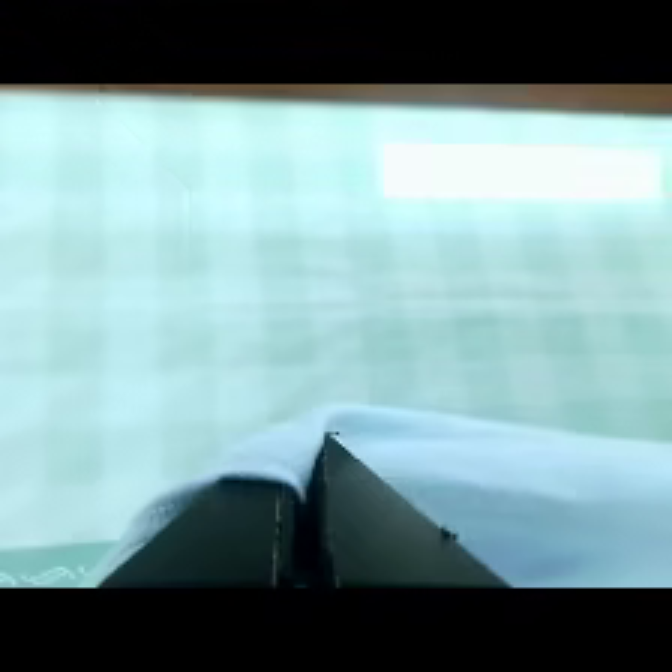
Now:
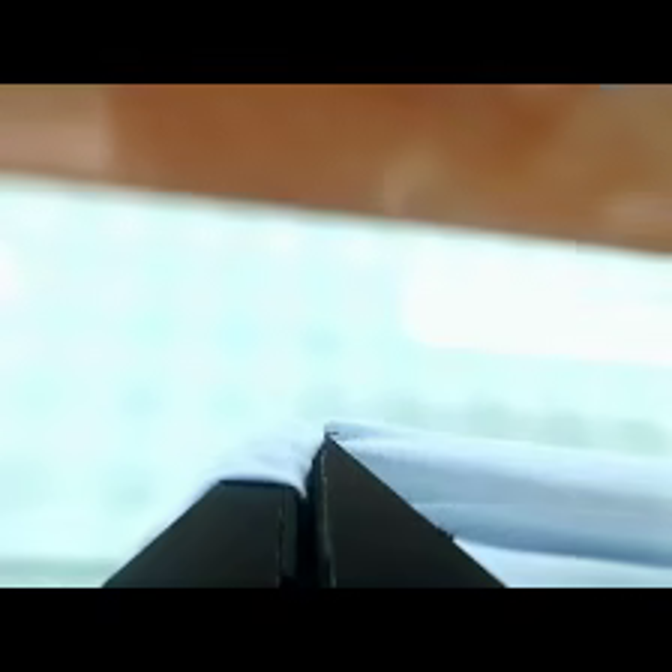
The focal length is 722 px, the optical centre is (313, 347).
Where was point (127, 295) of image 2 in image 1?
[37, 238]
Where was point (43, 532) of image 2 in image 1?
out of view
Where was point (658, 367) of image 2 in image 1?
[645, 257]
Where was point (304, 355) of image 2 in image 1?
[251, 288]
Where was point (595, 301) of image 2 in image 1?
[575, 187]
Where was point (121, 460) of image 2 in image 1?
[53, 437]
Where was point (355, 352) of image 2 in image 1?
[309, 278]
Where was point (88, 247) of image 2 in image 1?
out of view
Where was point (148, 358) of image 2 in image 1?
[70, 312]
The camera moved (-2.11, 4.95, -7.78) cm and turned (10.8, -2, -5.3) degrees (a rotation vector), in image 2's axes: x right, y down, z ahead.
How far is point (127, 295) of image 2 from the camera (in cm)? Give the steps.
Match in image 1: (37, 238)
Lens distortion: small
With the camera's turn undone = (37, 238) rotated by (-10.8, 2, 5.3) degrees = (74, 352)
Shift in y = 352 − 295 = 57 px
Pixels from centre = 352 − 347 = 5 px
Depth = (focal length × move down − pixels from centre × move ahead) ÷ shift = (722 × 4.95 − 5 × (-7.78)) ÷ 57 = (3573.9 − (-38.9)) ÷ 57 = 3612.8 ÷ 57 = 63.4 cm
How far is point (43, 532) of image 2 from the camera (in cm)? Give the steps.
Match in image 1: out of view, so can't triangulate
Depth by eye ≈ 51.0 cm
